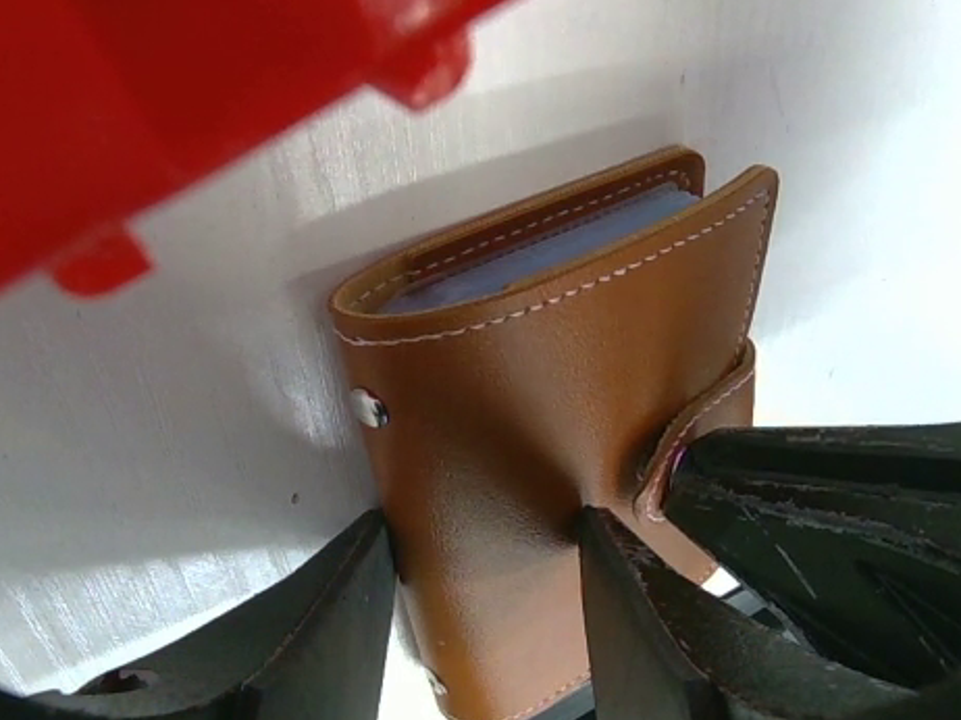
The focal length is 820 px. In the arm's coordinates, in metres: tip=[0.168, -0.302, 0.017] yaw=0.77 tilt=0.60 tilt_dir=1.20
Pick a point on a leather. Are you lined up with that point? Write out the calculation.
Leather: pixel (543, 400)
Spot straight below the gripper: (482, 523)
Error right in the image ~ 0.006 m
Error up in the image ~ 0.030 m
Image right, in the arm's axes = (cos(yaw), sin(yaw)) = (cos(0.77), sin(0.77)) = (0.718, 0.696)
Image up, in the arm's axes = (-sin(yaw), cos(yaw)) = (-0.696, 0.718)
Move = error right * image right + error up * image up = 0.006 * (0.718, 0.696) + 0.030 * (-0.696, 0.718) = (-0.017, 0.026) m
Goal = tip + move = (0.168, -0.302) + (-0.017, 0.026) = (0.151, -0.276) m
Length of the move = sqrt((-0.017)**2 + 0.026**2) = 0.031 m
Lined up (within 0.02 m)? 0.031 >= 0.02, so no
